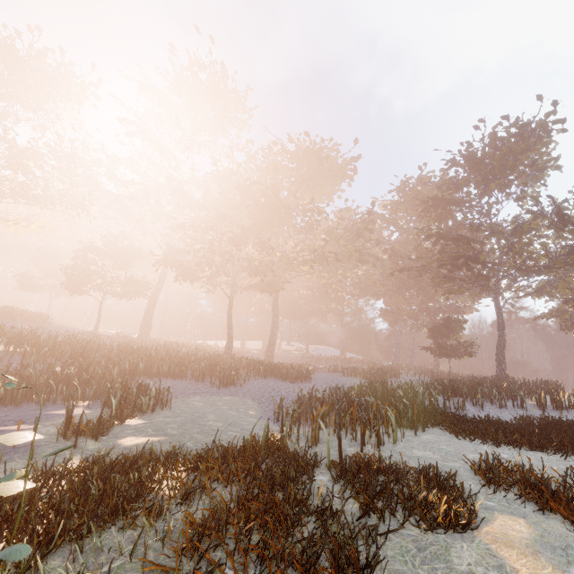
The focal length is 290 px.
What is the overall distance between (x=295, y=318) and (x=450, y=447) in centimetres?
5938

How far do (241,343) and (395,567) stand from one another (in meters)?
62.0

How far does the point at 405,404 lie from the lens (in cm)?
1453

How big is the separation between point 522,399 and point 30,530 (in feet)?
72.4

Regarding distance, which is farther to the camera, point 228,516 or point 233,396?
point 233,396

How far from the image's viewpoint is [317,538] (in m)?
4.08

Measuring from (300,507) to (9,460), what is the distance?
21.7 feet

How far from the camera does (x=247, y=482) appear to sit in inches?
226

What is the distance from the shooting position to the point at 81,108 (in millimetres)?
33219

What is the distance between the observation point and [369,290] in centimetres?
5700

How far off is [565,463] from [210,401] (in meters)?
14.5

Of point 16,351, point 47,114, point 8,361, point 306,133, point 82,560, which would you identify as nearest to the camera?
point 82,560

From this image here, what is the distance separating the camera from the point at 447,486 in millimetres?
5328

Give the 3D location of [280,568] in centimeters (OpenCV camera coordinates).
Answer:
(-8, 323, 329)

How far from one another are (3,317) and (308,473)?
3413 cm

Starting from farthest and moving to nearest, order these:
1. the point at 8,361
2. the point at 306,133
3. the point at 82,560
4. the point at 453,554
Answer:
the point at 306,133, the point at 8,361, the point at 453,554, the point at 82,560

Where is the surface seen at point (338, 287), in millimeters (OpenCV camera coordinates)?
(9849, 86, 54812)

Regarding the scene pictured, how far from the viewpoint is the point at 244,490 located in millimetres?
5465

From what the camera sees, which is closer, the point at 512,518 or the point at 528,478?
the point at 512,518

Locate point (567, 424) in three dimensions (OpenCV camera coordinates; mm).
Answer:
(11574, 5685, 11852)

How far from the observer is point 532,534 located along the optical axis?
4.54 m

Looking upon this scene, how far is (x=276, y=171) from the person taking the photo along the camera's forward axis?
36.2 m
